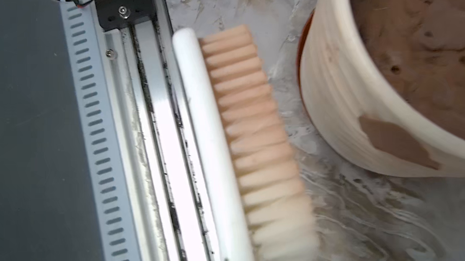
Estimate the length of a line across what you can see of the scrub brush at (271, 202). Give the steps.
True size ≈ 3.1 cm
Edges: (211, 210), (309, 197)
Size in pixels = √((309 − 211)² + (210 − 197)²) = 99 px
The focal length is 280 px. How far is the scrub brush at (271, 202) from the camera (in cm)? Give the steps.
Distance from the camera = focal length × true size ÷ size in pixels = 280 × 3.1 ÷ 99 = 8.8 cm
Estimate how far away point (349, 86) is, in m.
0.172
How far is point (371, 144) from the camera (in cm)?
19.7
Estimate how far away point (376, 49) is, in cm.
21.8
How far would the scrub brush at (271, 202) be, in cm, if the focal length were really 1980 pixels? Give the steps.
Distance from the camera = focal length × true size ÷ size in pixels = 1980 × 3.1 ÷ 99 = 62.0 cm
